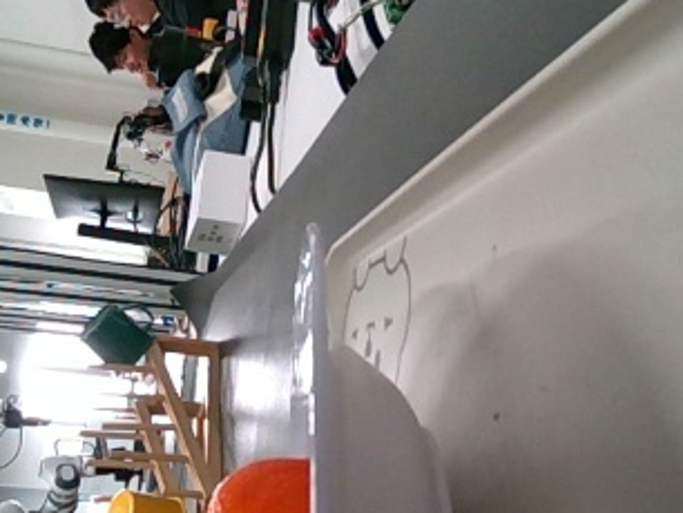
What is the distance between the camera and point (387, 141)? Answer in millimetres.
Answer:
415 mm
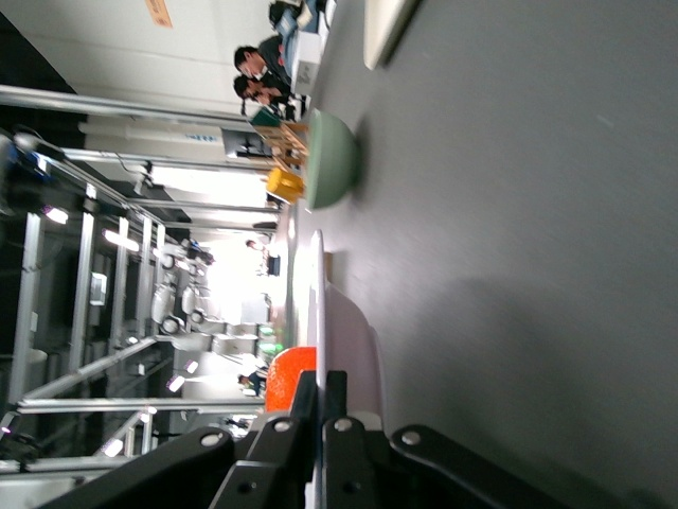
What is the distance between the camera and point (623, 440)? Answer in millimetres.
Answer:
125 mm
